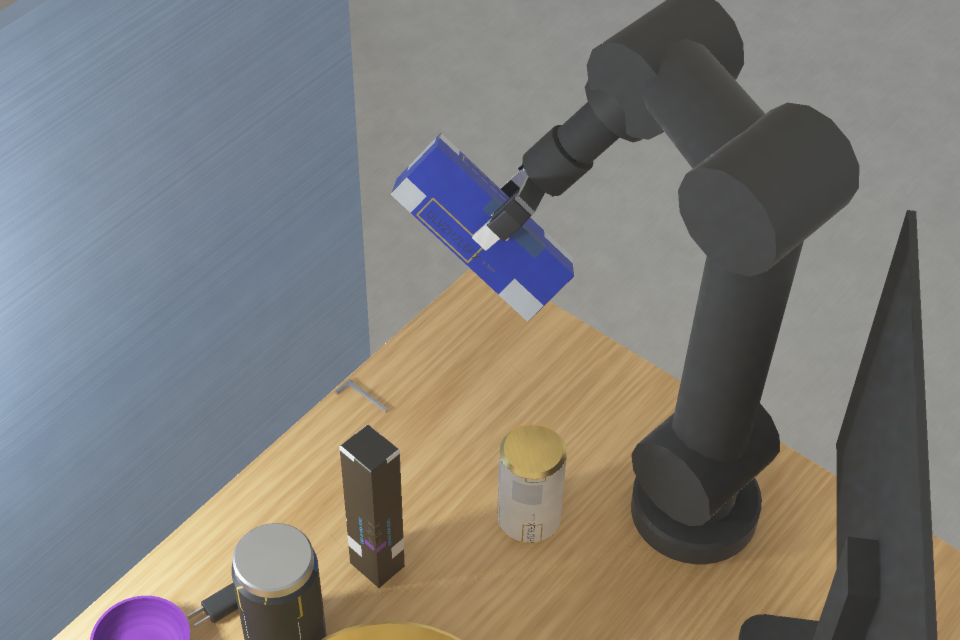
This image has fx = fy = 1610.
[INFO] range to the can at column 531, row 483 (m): 1.57
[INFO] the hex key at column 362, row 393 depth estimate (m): 1.77
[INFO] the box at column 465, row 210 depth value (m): 1.61
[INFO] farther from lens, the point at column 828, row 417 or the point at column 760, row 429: point at column 828, row 417
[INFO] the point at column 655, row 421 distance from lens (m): 1.76
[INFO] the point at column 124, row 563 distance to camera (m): 2.01
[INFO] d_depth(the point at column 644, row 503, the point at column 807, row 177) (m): 0.38
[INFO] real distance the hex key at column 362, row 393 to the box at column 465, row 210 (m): 0.27
